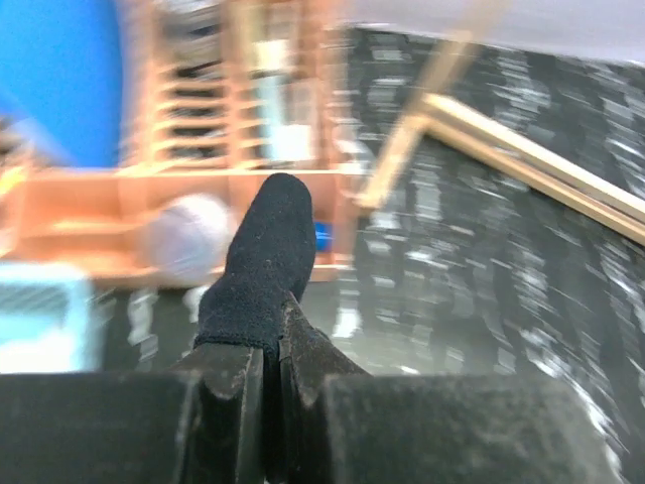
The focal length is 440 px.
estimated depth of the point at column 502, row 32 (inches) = 21.7
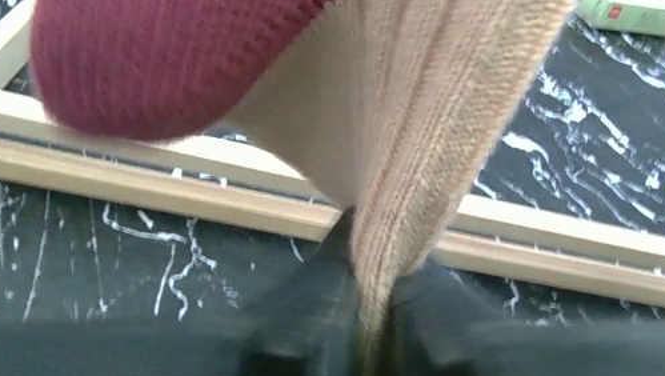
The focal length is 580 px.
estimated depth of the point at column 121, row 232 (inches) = 10.6
